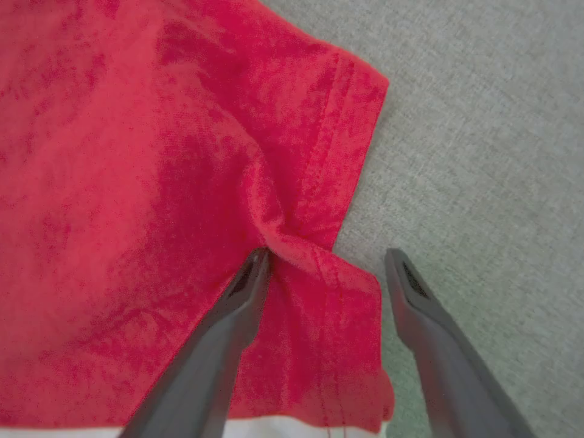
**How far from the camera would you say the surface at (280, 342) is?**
0.104 metres

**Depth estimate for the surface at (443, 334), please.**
0.069 metres

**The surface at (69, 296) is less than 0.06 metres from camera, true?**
No

